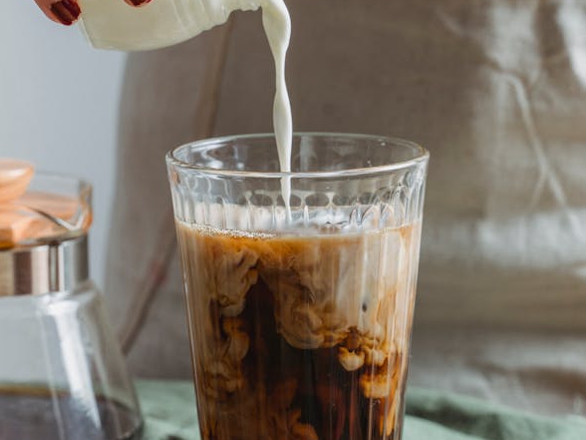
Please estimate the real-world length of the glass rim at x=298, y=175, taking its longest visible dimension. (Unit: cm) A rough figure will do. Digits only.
9
